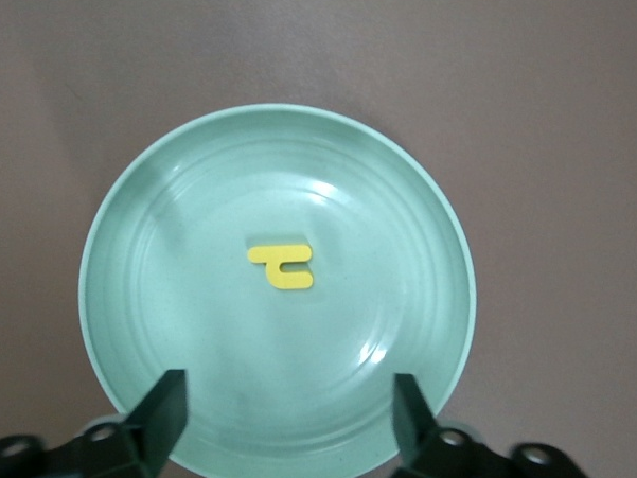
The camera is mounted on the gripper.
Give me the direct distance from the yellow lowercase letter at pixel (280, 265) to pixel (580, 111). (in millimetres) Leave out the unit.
181
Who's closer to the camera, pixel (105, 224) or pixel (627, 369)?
pixel (105, 224)
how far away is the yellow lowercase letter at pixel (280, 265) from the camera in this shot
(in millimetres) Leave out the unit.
221
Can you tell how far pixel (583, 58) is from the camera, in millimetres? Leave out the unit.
218
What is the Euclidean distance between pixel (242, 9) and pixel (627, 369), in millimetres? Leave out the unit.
295
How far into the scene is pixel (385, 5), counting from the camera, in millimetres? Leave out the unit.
215
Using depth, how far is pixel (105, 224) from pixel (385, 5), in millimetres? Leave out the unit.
183
